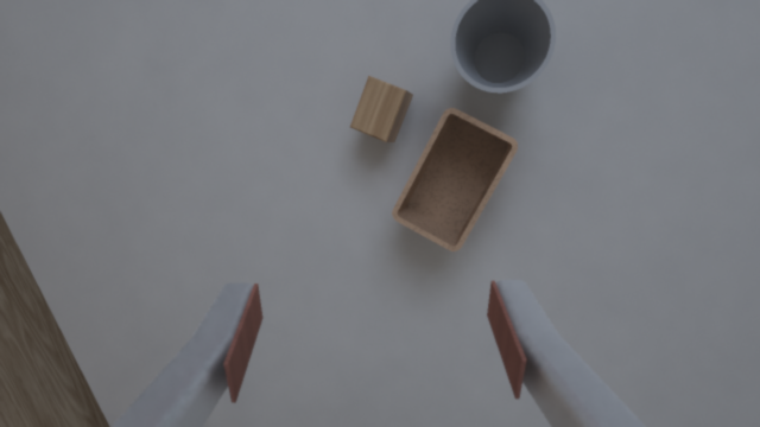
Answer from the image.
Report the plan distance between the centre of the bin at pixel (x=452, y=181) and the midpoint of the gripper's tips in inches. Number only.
0.8
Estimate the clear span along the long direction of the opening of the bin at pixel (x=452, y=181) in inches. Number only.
3.0
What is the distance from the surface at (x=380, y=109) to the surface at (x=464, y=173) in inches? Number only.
3.1
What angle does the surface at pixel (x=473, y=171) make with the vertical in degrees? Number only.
90
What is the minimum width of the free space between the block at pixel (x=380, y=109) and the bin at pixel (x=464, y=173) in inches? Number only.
1.1
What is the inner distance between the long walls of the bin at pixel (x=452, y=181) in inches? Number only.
1.8
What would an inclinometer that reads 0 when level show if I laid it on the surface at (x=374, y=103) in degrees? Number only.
0
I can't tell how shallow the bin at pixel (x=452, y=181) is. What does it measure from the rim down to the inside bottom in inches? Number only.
1.8
